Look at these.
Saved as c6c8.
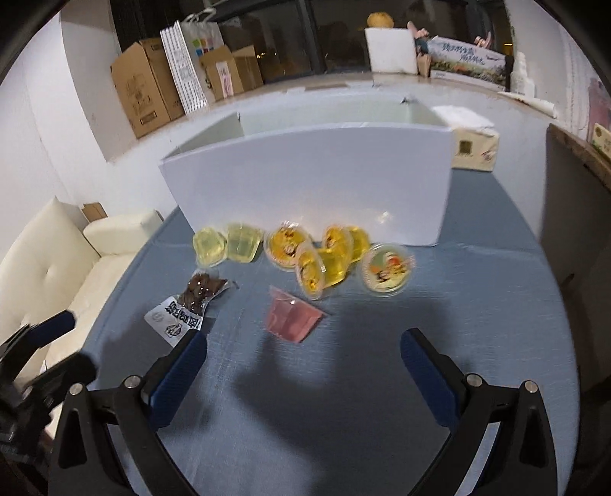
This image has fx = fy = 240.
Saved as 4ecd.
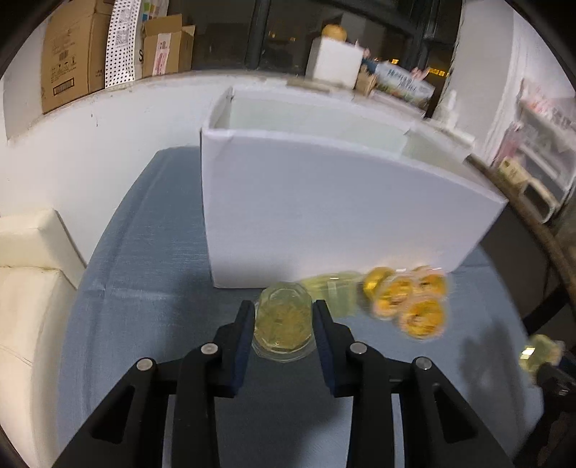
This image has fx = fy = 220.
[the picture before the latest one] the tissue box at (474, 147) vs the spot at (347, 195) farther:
tissue box at (474, 147)
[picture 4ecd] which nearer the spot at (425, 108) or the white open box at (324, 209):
white open box at (324, 209)
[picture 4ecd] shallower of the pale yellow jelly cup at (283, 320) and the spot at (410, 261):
pale yellow jelly cup at (283, 320)
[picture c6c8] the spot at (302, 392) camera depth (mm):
147
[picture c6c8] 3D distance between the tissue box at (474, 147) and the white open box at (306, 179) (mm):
301
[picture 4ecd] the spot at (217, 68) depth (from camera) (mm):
636
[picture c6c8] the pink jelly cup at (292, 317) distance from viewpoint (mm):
190
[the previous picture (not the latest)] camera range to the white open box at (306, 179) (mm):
188
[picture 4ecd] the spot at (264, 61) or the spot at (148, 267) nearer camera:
spot at (148, 267)
